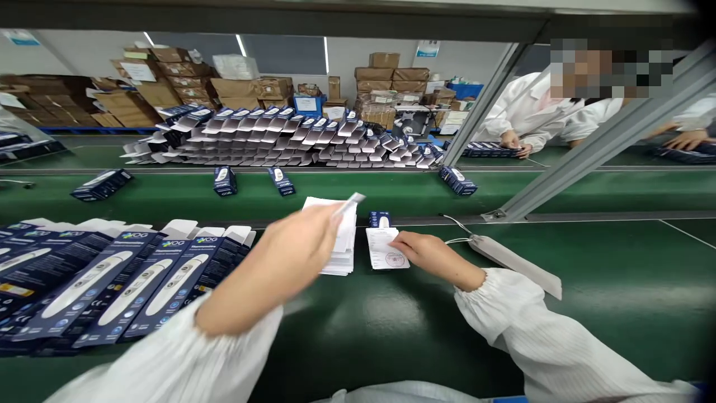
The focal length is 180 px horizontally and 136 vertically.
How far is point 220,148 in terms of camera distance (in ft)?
2.369

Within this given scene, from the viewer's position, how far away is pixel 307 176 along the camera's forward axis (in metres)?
0.660

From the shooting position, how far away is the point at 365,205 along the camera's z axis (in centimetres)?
54.4

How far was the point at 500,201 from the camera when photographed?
0.589 meters

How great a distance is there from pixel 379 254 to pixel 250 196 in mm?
481

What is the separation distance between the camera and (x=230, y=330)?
4.77 inches

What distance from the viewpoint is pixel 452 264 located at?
243 mm

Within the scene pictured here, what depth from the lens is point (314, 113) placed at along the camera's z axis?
2.886m

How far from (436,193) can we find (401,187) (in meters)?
0.122

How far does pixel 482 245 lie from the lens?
38.3 centimetres

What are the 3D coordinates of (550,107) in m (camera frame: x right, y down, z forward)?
(0.962, -0.619, 0.860)

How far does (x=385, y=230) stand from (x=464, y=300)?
19.1 cm

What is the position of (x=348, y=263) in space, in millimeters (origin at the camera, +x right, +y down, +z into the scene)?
(-10, 142, 315)

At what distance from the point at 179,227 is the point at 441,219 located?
23.53 inches

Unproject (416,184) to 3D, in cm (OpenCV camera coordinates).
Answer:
(23.3, -9.0, 65.6)

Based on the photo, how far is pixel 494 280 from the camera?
0.741ft
